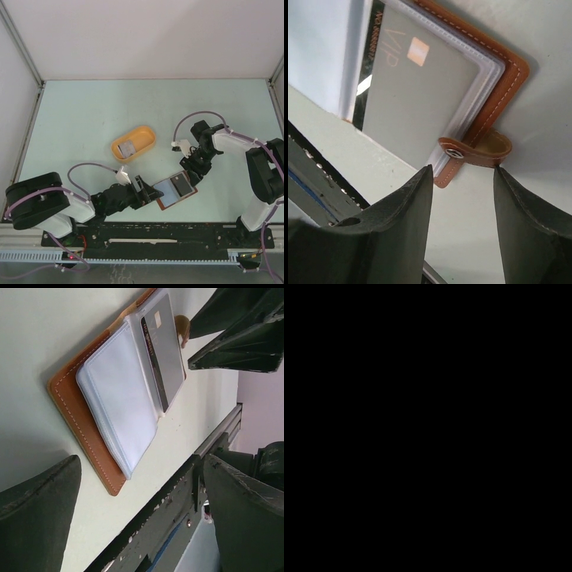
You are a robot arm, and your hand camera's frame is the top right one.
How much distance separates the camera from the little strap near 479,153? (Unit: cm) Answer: 12.8 cm
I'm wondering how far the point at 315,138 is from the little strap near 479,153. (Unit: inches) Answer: 6.2 in
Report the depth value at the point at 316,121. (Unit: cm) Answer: 21.3 cm
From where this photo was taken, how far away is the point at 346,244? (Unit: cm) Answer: 4.5 cm
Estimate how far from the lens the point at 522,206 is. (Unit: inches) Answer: 3.3 in
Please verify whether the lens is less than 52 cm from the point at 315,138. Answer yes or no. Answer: Yes
